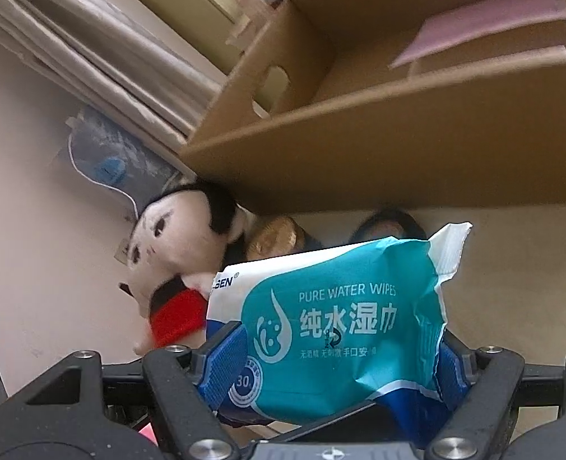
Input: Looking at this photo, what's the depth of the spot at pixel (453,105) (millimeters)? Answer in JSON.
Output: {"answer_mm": 199}
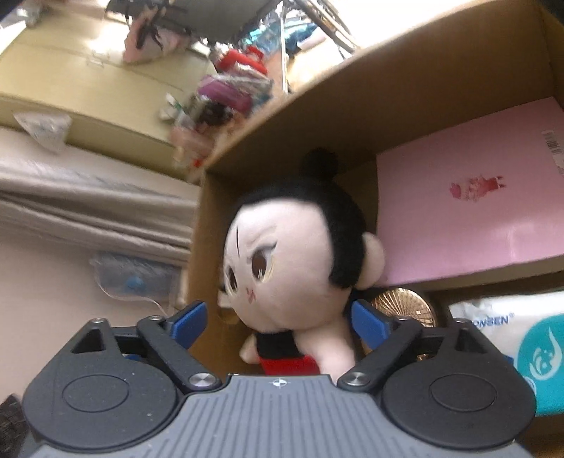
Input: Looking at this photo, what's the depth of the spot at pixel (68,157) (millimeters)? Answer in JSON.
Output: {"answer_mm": 895}
